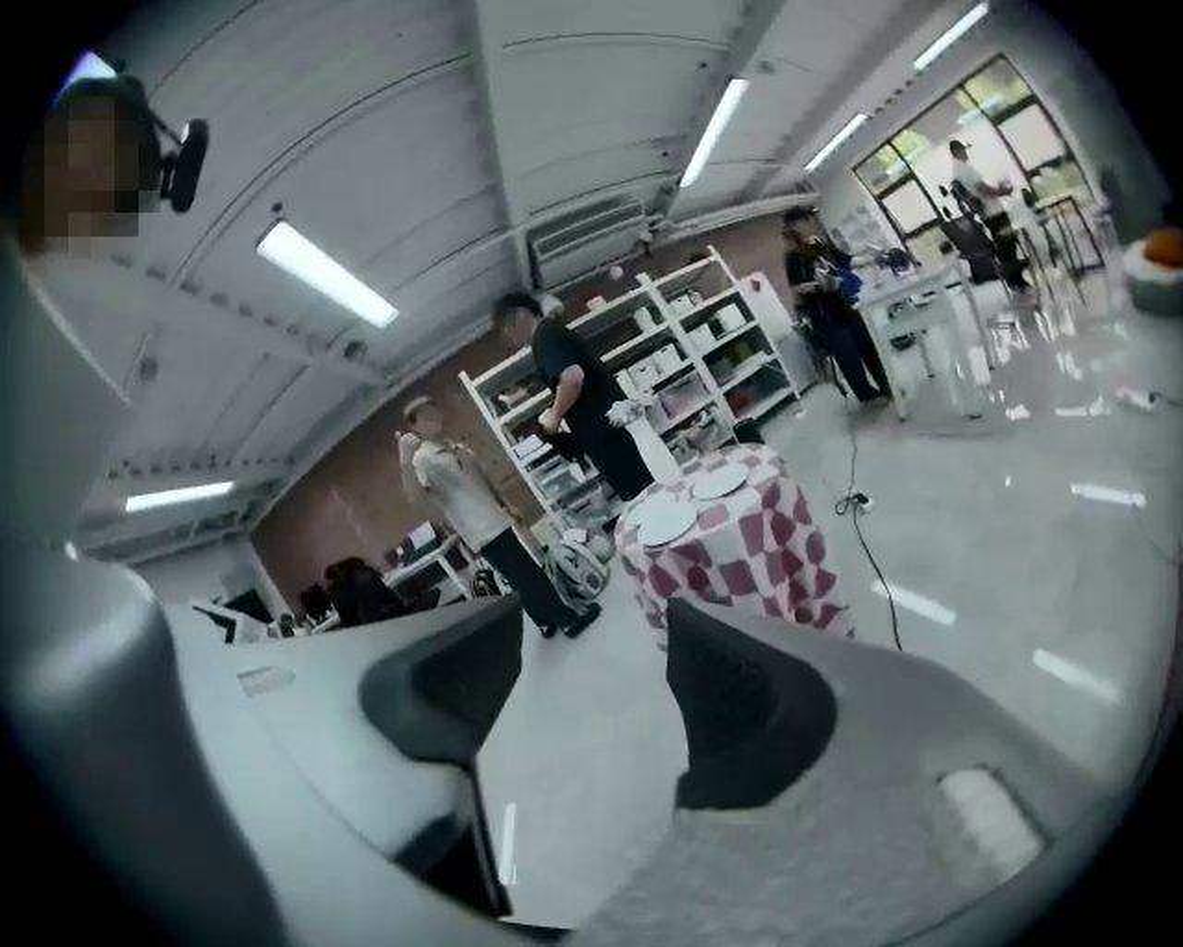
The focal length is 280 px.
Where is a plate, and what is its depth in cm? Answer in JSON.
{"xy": [712, 485], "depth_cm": 68.2}
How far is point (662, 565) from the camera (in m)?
0.587
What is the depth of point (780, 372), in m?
2.681
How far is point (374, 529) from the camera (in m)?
2.886
